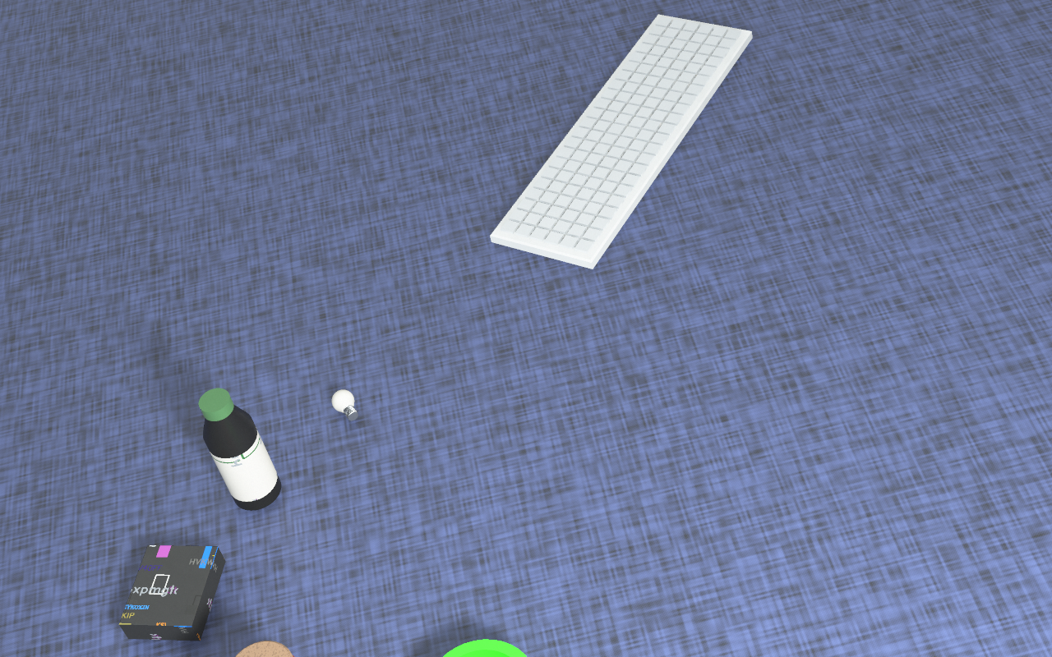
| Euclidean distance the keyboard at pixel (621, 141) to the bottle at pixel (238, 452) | 2.0 feet |
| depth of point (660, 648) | 4.4 feet |
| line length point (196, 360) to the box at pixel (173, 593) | 1.1 feet |
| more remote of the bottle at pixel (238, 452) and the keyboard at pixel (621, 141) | the keyboard |
